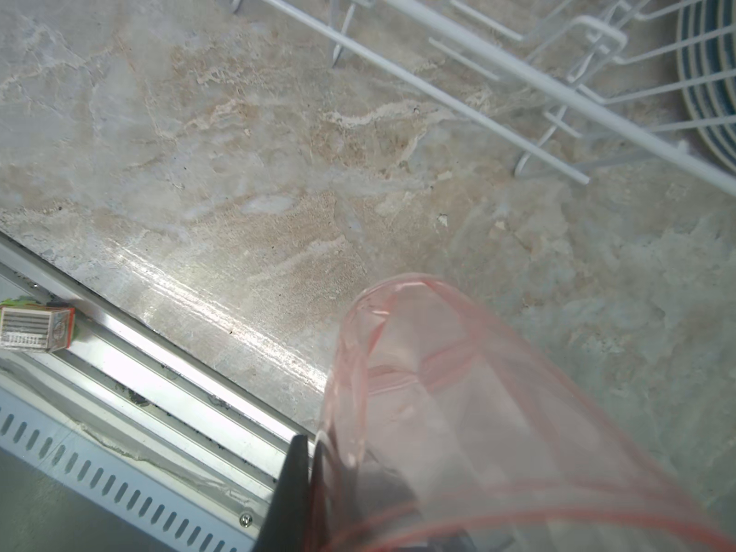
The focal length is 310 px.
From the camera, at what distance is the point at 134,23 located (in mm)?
187

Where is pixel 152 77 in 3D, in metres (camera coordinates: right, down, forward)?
(-0.150, -0.130, 0.192)

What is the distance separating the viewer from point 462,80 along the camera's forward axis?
0.233m

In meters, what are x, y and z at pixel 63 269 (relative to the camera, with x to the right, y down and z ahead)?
(-0.222, -0.005, 0.191)

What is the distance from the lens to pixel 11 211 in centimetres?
18.1

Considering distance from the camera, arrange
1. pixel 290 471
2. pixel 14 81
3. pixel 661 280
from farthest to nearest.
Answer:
pixel 661 280 → pixel 14 81 → pixel 290 471

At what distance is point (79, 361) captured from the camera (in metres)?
0.199

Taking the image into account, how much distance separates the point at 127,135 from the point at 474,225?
0.840 ft

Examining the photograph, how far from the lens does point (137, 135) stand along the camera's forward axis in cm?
19.4

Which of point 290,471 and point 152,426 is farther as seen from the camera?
point 152,426

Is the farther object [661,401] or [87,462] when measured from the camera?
[661,401]

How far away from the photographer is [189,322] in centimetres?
21.1

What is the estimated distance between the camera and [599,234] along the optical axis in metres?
0.262

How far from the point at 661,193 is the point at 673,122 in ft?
0.152

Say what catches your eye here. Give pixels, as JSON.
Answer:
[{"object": "pink tumbler", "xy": [471, 405]}]

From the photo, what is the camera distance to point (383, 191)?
0.753 feet

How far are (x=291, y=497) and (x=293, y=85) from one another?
227 millimetres

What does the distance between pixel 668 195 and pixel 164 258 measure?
1.217 ft
